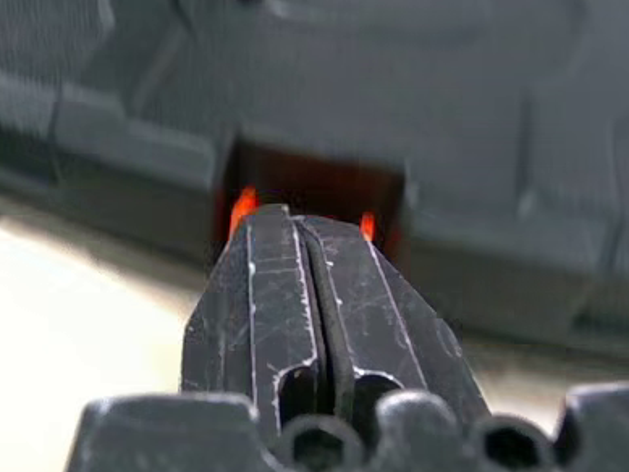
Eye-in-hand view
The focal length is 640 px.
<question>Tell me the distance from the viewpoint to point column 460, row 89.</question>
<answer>6 in.</answer>
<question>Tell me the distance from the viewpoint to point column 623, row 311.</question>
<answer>5 in.</answer>
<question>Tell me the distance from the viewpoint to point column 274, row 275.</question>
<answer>3 in.</answer>
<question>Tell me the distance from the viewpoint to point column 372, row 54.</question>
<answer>6 in.</answer>
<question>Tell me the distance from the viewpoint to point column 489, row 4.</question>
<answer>7 in.</answer>
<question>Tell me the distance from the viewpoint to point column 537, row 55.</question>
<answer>6 in.</answer>
